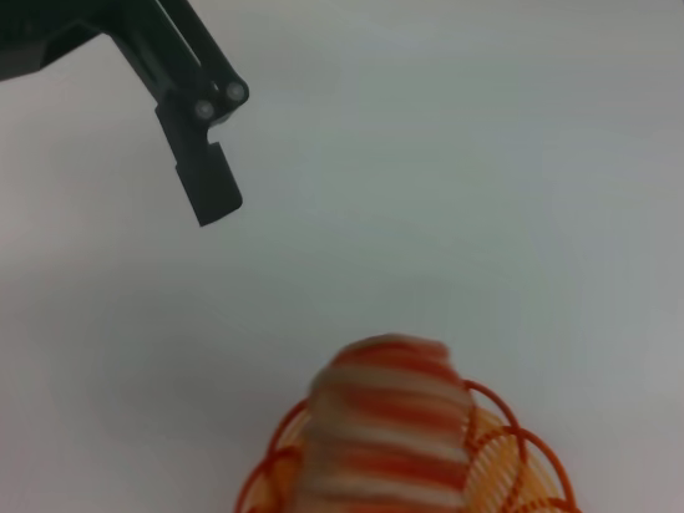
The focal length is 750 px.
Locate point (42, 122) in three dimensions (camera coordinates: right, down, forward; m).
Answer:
(-0.148, -0.066, 0.383)

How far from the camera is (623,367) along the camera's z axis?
362mm

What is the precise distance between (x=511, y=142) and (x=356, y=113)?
0.293 ft

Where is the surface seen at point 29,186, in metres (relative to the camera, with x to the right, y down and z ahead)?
(-0.147, -0.033, 0.363)

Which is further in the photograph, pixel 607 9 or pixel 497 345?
pixel 607 9

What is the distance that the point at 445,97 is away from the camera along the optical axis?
1.431 feet

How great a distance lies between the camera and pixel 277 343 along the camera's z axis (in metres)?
0.341

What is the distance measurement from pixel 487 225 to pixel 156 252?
0.168 metres

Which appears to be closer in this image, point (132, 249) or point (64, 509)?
point (64, 509)

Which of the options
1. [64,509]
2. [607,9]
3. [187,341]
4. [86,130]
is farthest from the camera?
[607,9]

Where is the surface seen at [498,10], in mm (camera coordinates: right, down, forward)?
(100, -156, 483)

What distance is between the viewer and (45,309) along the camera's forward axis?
333 mm

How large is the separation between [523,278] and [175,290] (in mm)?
172

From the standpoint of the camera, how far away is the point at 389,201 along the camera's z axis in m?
0.392

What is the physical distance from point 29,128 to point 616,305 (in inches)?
12.00

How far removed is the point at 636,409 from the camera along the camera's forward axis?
1.154ft

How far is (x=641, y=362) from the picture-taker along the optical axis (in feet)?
1.198

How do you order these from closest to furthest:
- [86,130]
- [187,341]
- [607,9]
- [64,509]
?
1. [64,509]
2. [187,341]
3. [86,130]
4. [607,9]

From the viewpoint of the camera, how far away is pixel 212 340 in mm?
337

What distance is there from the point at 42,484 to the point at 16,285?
0.294 feet

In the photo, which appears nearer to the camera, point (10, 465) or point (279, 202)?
point (10, 465)

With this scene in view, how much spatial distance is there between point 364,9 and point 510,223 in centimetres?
16.6

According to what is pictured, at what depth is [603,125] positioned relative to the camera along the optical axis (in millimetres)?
445
